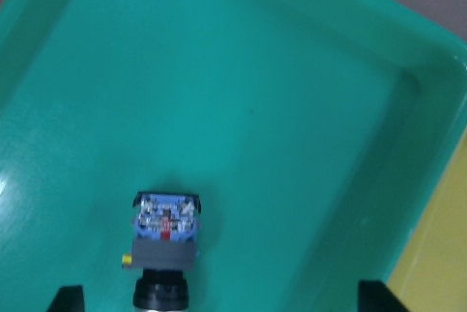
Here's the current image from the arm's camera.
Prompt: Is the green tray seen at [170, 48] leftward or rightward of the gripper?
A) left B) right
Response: A

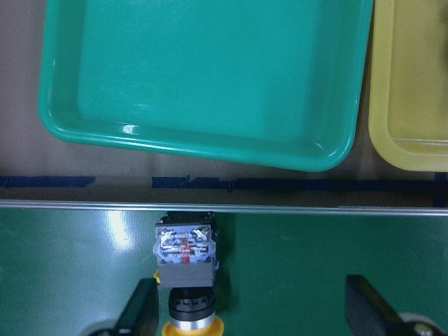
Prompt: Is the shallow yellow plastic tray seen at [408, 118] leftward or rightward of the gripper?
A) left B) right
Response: B

